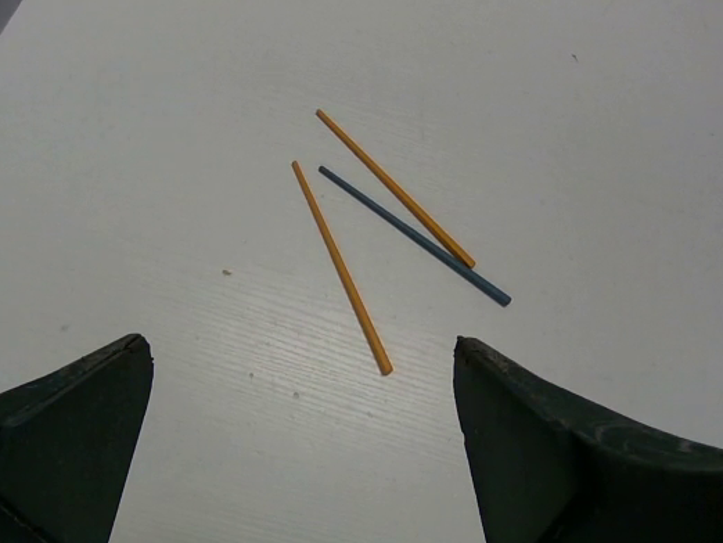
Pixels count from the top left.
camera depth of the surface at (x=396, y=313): 415 mm
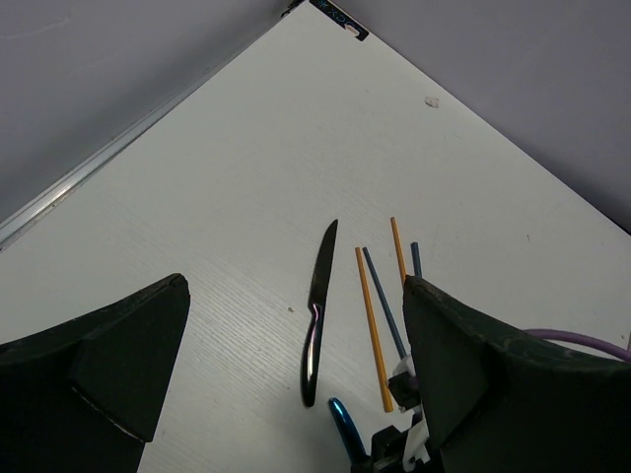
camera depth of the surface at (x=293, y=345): 405 mm
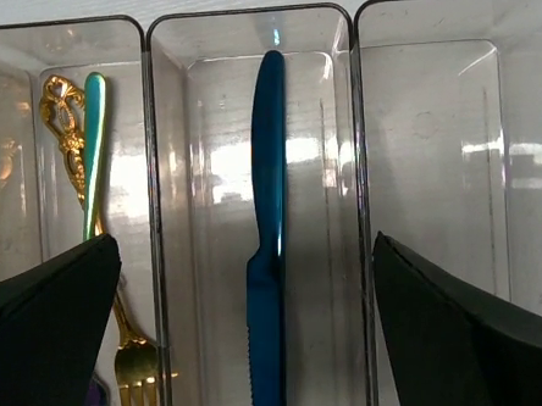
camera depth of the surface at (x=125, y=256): 245 mm
